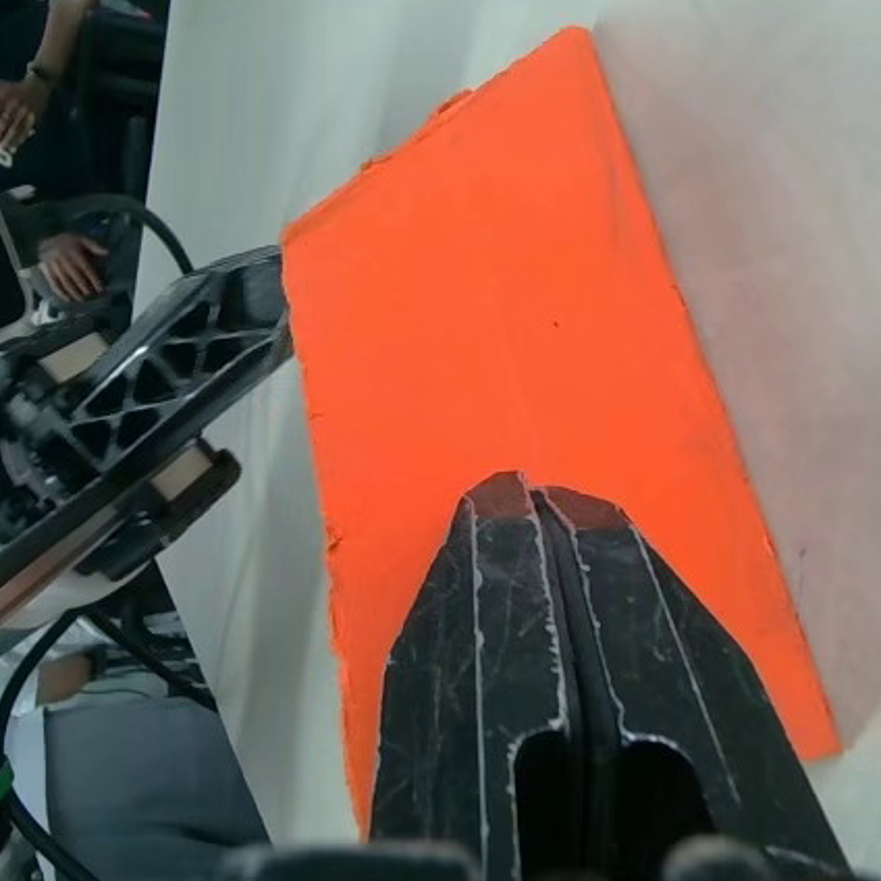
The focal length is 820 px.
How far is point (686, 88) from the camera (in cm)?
13.8
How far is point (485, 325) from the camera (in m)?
0.129
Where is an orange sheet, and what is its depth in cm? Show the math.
Pixel: (491, 318)
Edge pixels: (327, 515), (713, 386)
Size in pixels = √((713 - 327)² + (515 - 386)²) = 407 px
Real size ≈ 6.4 cm
Depth = focal length · real size / size in pixels = 820 · 6.4 / 407 = 12.9 cm
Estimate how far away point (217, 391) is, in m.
0.184
